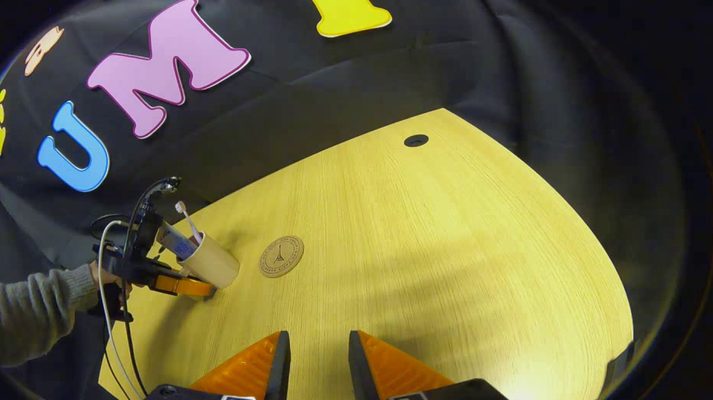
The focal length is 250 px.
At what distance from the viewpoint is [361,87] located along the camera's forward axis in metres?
0.534

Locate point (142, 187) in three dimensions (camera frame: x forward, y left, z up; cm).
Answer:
(54.7, 64.2, 6.8)

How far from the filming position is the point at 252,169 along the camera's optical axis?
2.092ft

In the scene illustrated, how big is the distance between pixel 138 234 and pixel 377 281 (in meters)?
0.328

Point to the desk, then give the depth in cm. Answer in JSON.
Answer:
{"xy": [435, 267], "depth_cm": 26.9}

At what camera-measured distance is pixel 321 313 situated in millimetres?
272

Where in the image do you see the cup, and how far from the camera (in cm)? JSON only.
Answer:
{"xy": [211, 261], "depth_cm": 35.1}

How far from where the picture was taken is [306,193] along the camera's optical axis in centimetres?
51.7

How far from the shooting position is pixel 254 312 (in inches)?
12.06

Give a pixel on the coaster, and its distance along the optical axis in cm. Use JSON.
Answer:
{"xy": [281, 256], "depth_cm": 38.6}

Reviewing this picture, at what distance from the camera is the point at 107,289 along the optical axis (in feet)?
0.607

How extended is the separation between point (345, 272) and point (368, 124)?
45.2cm

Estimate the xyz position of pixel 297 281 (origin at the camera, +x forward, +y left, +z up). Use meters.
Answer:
(0.331, 0.084, -0.134)

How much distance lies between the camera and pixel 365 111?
58.5 centimetres

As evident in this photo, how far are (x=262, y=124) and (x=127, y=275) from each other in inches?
18.67

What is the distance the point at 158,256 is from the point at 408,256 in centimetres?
79.1

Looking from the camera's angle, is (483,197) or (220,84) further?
(220,84)

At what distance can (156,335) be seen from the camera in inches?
12.45

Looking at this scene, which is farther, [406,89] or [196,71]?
[406,89]
